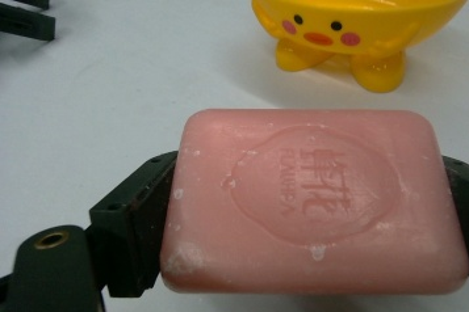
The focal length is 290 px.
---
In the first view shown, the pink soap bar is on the right.
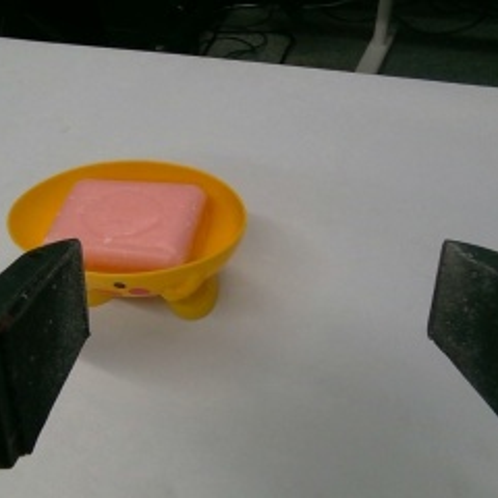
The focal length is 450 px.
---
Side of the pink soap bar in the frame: left.
